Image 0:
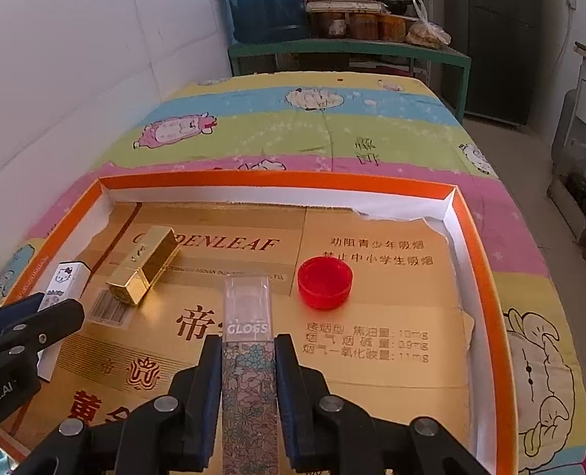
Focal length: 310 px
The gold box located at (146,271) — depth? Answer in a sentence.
From the lens, the gold box located at (146,271) is about 180 millimetres away.
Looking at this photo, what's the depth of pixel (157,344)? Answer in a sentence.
Measured from the camera, pixel (157,344) is 155 millimetres away.
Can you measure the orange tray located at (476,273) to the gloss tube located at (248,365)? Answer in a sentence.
distance from the orange tray located at (476,273) to the gloss tube located at (248,365) is roughly 138 millimetres
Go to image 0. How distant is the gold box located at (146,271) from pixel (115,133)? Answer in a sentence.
Measured in 3D, the distance from pixel (115,133) to the gold box located at (146,271) is 343 millimetres.
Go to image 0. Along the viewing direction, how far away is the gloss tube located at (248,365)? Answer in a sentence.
The range from the camera to the gloss tube located at (248,365) is 107 millimetres.
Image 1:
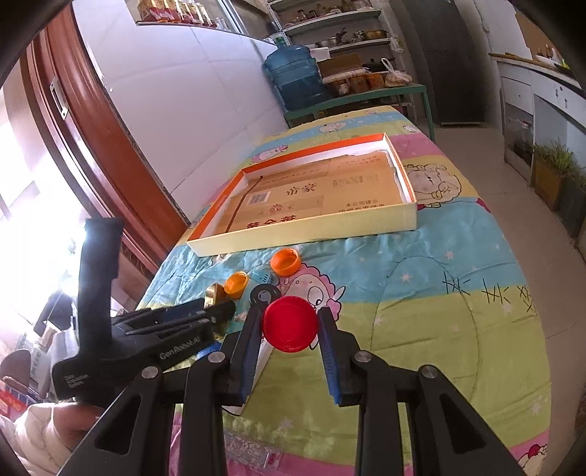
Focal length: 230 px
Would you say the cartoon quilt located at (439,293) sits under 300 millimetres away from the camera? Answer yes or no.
yes
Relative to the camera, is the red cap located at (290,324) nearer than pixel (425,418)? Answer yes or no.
no
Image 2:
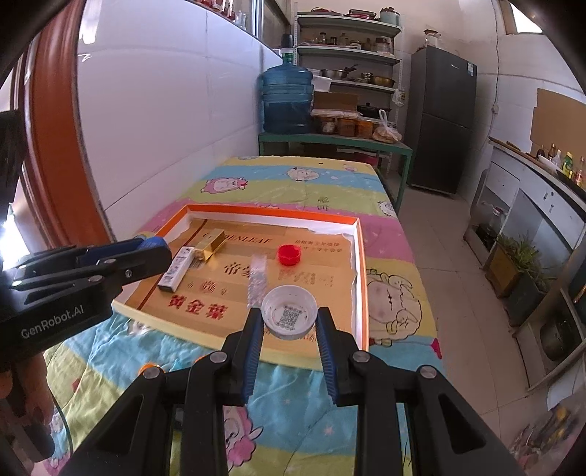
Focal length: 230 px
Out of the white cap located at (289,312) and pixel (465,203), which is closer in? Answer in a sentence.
Comparing how far the white cap located at (289,312) and pixel (465,203) are from the camera, the nearer is the white cap located at (289,312).
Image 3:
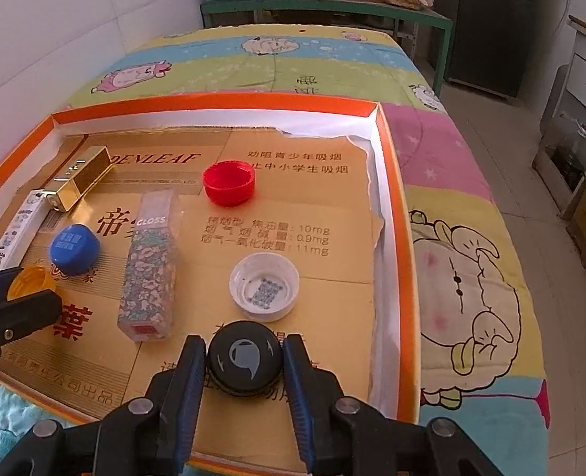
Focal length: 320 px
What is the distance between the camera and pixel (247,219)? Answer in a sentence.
The distance between the camera and pixel (247,219) comes out to 176 millimetres.
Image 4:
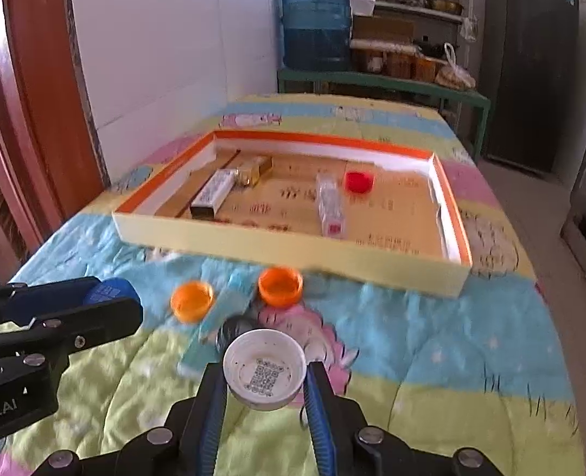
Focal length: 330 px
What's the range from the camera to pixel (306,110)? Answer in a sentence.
The range from the camera to pixel (306,110) is 654 millimetres.
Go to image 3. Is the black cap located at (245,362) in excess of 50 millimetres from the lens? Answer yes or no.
yes
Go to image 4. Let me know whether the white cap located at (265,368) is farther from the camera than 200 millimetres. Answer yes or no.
no
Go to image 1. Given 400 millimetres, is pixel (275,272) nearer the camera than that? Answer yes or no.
yes
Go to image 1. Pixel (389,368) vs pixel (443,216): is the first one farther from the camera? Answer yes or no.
no
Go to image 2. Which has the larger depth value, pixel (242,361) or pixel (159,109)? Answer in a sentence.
Comparing how far pixel (242,361) and pixel (159,109) are from the camera, the farther is pixel (159,109).
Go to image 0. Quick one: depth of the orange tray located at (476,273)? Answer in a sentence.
Looking through the camera, the orange tray located at (476,273) is about 160 millimetres away.
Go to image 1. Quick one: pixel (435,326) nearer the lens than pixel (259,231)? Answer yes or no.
yes
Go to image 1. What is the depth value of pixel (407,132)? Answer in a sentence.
The depth of pixel (407,132) is 379 millimetres.
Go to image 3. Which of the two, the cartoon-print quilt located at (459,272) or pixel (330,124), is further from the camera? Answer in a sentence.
Depth comparison of the cartoon-print quilt located at (459,272) and pixel (330,124): the farther is pixel (330,124).
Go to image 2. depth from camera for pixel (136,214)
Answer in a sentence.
The distance between the camera and pixel (136,214) comes out to 370 millimetres.
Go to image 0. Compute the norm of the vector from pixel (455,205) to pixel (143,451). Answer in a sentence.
Taking depth into account, pixel (455,205) and pixel (143,451) are 222 millimetres apart.
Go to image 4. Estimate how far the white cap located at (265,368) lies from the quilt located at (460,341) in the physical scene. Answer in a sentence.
From the quilt located at (460,341) to the white cap located at (265,368) it is 154 millimetres.
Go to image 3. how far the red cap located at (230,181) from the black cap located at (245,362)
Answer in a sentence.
The Euclidean distance from the red cap located at (230,181) to the black cap located at (245,362) measures 109 millimetres.
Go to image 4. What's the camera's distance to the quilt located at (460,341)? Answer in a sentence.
From the look of it, the quilt located at (460,341) is 200 millimetres from the camera.
